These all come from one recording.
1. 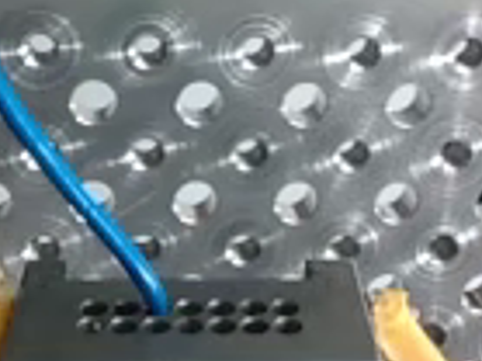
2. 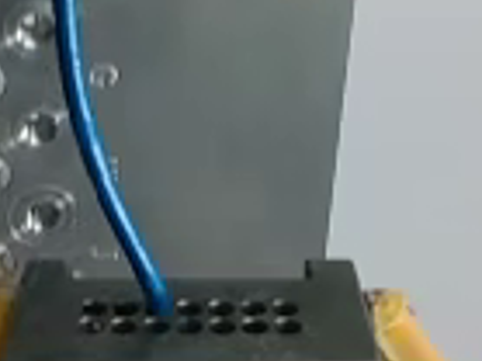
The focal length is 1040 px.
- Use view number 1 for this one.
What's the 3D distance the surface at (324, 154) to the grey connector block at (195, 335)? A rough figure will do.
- In the real scene, the surface at (324, 154) and the grey connector block at (195, 335) are separated by 4 in, point to point.
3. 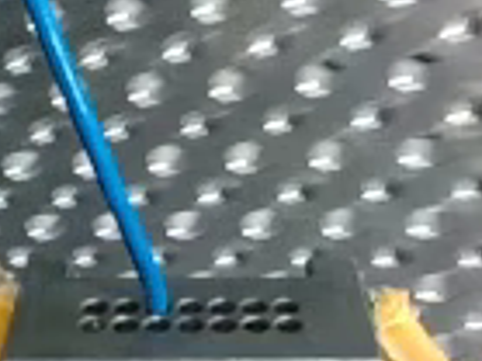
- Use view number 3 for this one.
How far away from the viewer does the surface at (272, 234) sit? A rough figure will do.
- From the lens, the surface at (272, 234) is about 10 in away.
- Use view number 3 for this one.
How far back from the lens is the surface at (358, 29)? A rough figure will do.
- The range from the camera to the surface at (358, 29) is 9 in.
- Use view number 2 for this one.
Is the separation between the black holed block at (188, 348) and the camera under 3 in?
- no
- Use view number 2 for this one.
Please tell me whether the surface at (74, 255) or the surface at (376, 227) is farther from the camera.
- Checking the surface at (74, 255) against the surface at (376, 227), the farther from the camera turns out to be the surface at (376, 227).
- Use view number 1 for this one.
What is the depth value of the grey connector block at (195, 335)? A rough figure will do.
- From the lens, the grey connector block at (195, 335) is about 4 in away.
